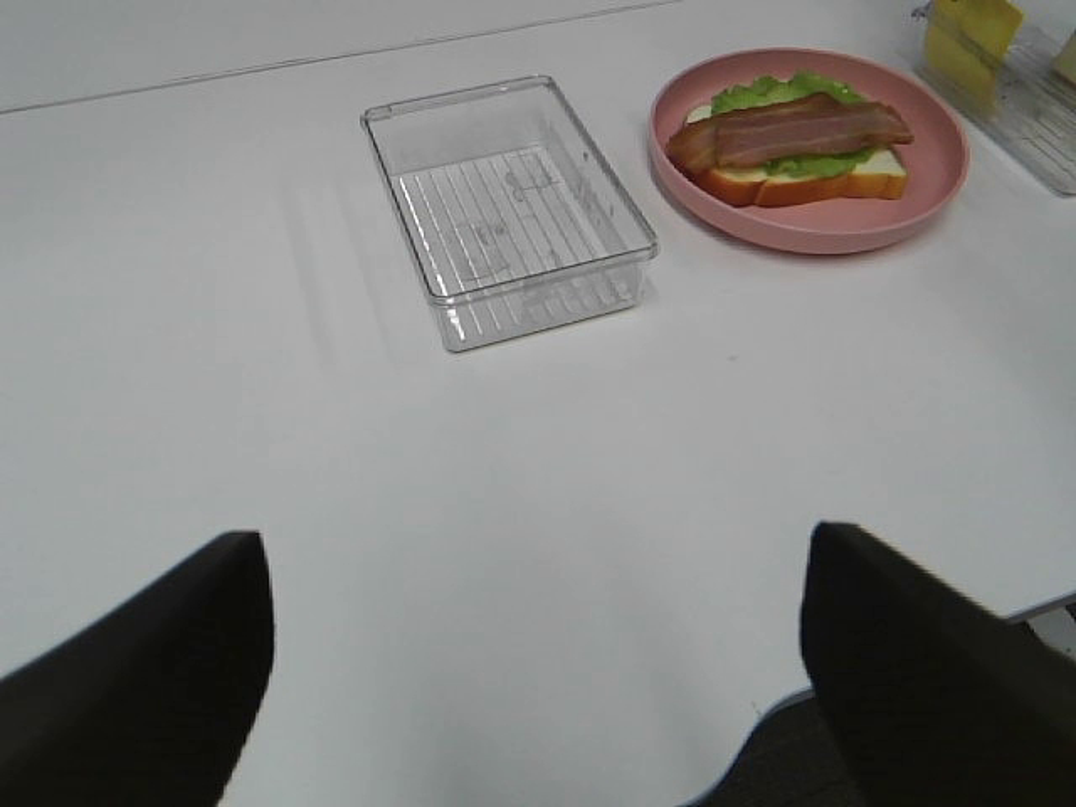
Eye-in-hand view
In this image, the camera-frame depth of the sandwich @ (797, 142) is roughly 54.5cm.
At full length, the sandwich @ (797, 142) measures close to 16.3cm.
